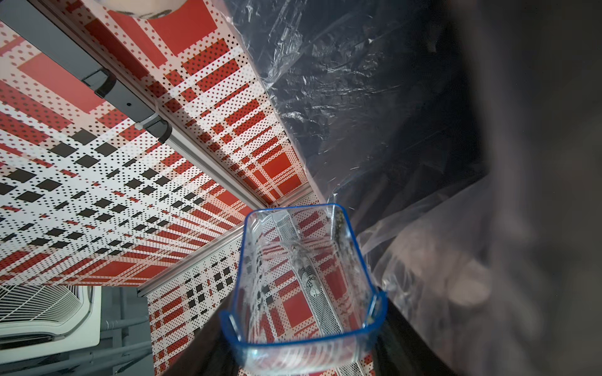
What's the camera depth reading for the surface at [160, 125]?
Options: 123.3 centimeters | 15.3 centimeters | 30.7 centimeters | 61.5 centimeters
Answer: 30.7 centimeters
What's the camera depth reading for the surface at [151, 140]?
Options: 61.3 centimeters | 36.1 centimeters
Answer: 36.1 centimeters
What's the camera depth reading for the surface at [386, 345]?
Options: 6.1 centimeters | 9.6 centimeters
Answer: 6.1 centimeters
What's the camera depth reading for the surface at [329, 178]?
Options: 21.2 centimeters | 73.3 centimeters | 136.4 centimeters | 39.4 centimeters
Answer: 21.2 centimeters
What's the camera depth reading for the surface at [334, 190]?
Options: 20.5 centimeters | 11.8 centimeters
Answer: 20.5 centimeters
